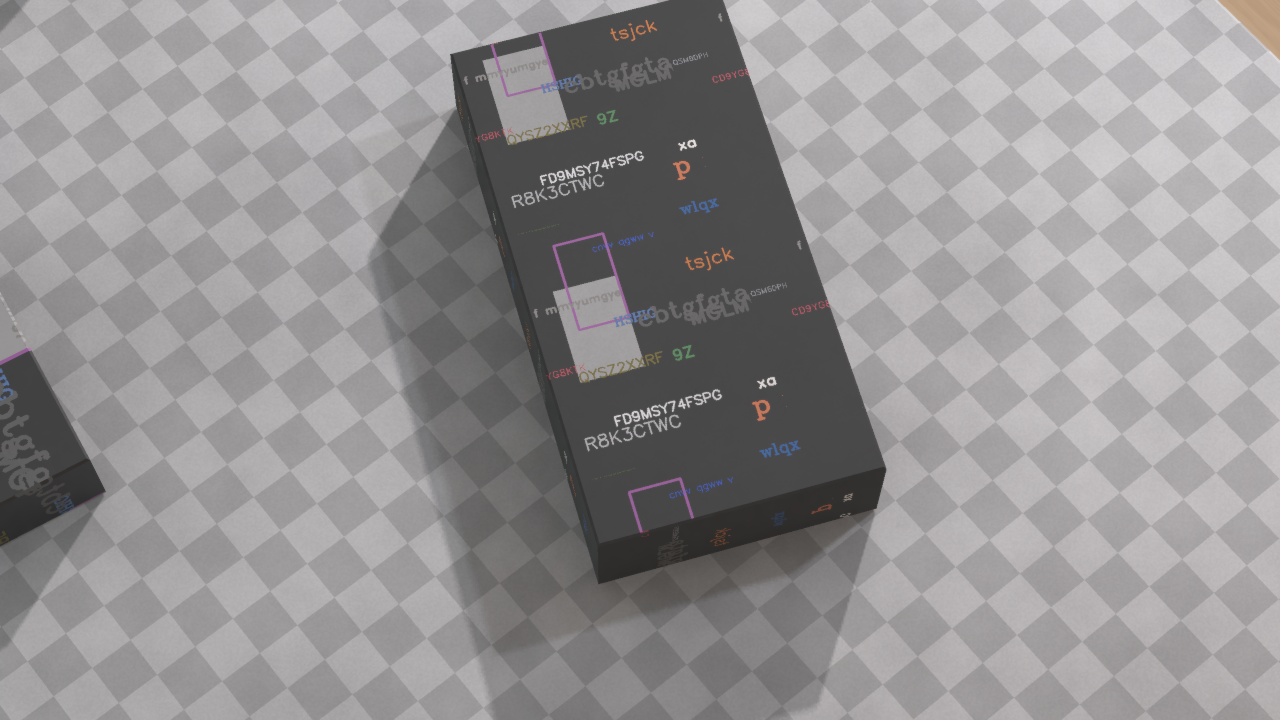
**Question:** camera to the box located at (664,286) distance pls
(in metres)
**Answer:** 0.818 meters

**Question:** camera to the spot at (761,121) distance pls
(in metres)
**Answer:** 0.841 meters

**Question:** camera to the spot at (983,124) distance pls
(in metres)
**Answer:** 0.881 meters

**Question:** camera to the spot at (601,228) distance pls
(in metres)
**Answer:** 0.825 meters

**Question:** camera to the spot at (735,470) distance pls
(in metres)
**Answer:** 0.794 meters

